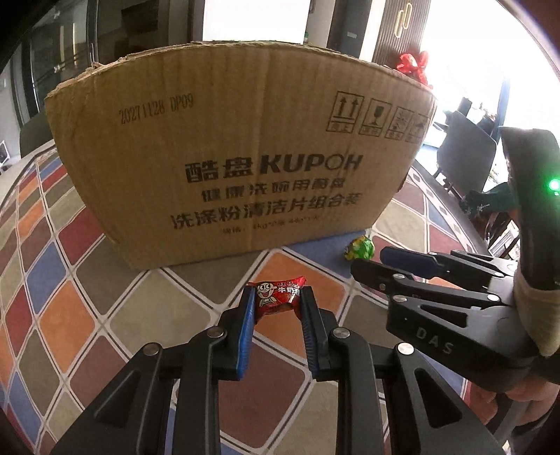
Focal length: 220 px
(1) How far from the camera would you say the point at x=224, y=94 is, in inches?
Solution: It's about 2.7 in away.
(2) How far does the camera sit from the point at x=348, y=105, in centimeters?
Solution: It's 8.7 cm away.
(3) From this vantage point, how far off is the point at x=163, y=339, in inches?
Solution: Looks like 4.9 in.
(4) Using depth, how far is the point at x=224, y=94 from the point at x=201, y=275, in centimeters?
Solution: 13.1 cm
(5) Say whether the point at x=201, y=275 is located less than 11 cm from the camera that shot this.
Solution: Nope
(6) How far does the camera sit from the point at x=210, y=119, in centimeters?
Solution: The camera is 7.7 cm from the point at x=210, y=119.
